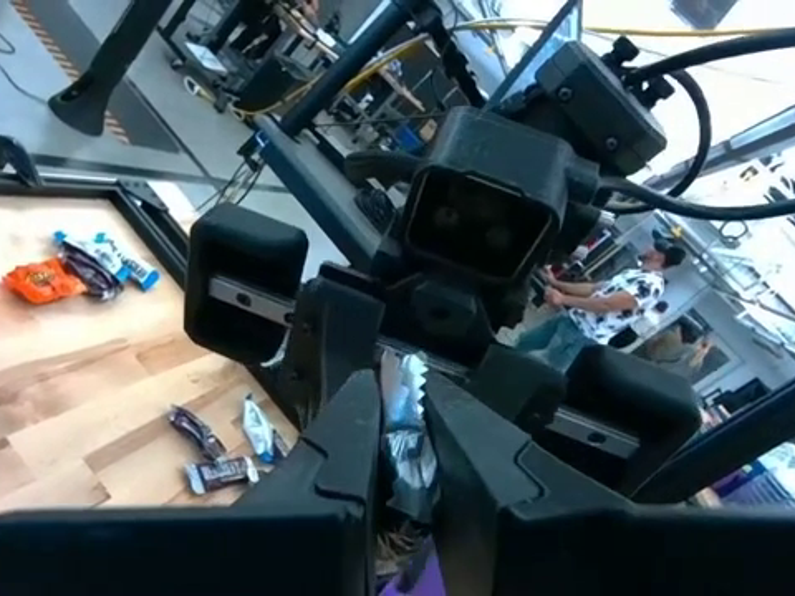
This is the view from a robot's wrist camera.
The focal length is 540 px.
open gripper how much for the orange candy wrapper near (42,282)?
2.5 inches
